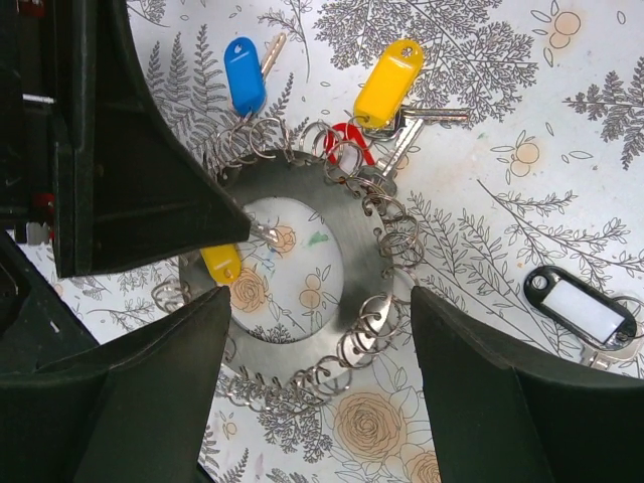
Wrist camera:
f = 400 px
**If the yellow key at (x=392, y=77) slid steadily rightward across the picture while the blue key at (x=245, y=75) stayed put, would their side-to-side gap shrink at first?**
No.

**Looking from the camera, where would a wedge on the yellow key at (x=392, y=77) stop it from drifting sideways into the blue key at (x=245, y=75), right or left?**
Left.

